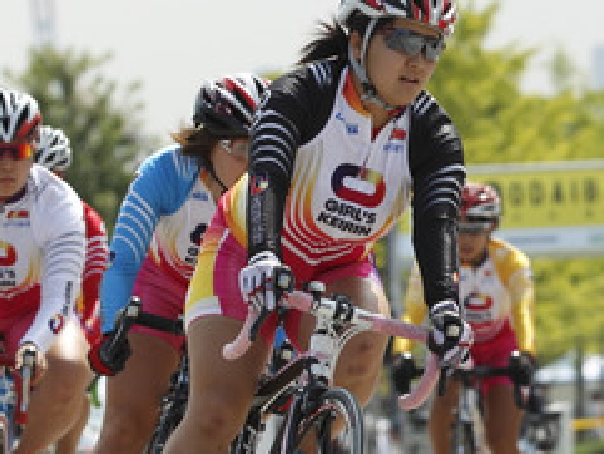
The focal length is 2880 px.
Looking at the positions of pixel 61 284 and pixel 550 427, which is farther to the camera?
pixel 550 427

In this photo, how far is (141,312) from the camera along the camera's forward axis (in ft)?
30.5

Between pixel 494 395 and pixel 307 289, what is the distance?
247 inches

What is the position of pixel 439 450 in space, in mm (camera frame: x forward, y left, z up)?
(13430, -643, -1042)

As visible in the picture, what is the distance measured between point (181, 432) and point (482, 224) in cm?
584

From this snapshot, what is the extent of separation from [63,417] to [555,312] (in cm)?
4346

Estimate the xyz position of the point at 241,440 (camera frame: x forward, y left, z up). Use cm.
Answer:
(739, 15, -55)

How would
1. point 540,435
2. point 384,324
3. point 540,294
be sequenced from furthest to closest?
point 540,294 > point 540,435 > point 384,324

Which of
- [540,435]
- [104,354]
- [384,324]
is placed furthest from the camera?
[540,435]

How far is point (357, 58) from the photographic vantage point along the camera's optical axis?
738 cm

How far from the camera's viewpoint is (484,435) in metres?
13.6

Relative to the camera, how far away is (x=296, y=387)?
7099mm

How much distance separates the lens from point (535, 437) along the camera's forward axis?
48.1ft

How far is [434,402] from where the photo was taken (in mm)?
13375

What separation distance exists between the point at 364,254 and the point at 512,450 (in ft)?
19.6

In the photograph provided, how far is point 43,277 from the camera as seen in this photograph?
32.8 ft

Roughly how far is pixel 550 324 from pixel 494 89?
6.48 m

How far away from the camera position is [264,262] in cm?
689

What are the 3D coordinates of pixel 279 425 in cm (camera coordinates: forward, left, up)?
(712, 6, -49)

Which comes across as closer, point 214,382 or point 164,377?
point 214,382

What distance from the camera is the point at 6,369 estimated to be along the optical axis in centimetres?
1003

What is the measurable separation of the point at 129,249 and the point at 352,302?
6.55 ft

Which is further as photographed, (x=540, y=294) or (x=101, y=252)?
(x=540, y=294)
